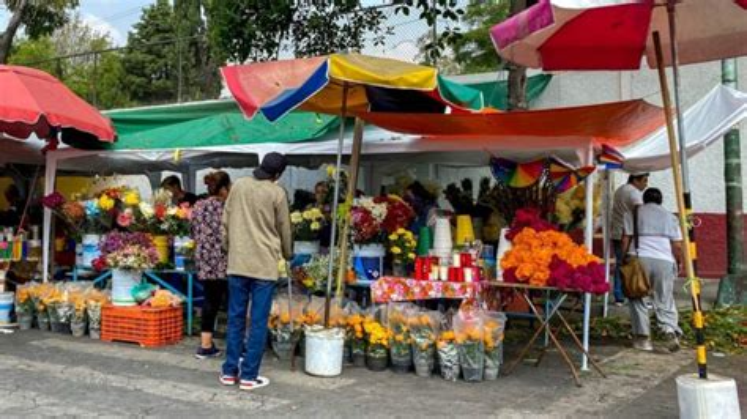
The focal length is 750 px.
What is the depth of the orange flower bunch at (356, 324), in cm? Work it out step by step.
Edges: (355, 313), (355, 338)
Physical size ≈ 21.6 cm
Size in pixels = 338 − 313 = 25 px
Distance = focal length × physical size / size in pixels = 750 × 21.6 / 25 = 648.0 cm
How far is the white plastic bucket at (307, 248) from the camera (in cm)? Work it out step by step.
Edges: (292, 248), (319, 248)
Physical size ≈ 26.5 cm
Size in pixels = 319 − 292 = 27 px
Distance = focal length × physical size / size in pixels = 750 × 26.5 / 27 = 736.1 cm
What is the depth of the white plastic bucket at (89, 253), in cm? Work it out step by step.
Edges: (91, 234), (90, 267)
Physical size ≈ 37.5 cm
Size in pixels = √((91 − 90)² + (267 − 234)²) = 33 px
Distance = focal length × physical size / size in pixels = 750 × 37.5 / 33 = 852.3 cm
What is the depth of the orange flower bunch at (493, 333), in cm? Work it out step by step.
Edges: (492, 319), (492, 349)
Physical size ≈ 24.0 cm
Size in pixels = 349 − 319 = 30 px
Distance = focal length × physical size / size in pixels = 750 × 24.0 / 30 = 600.0 cm
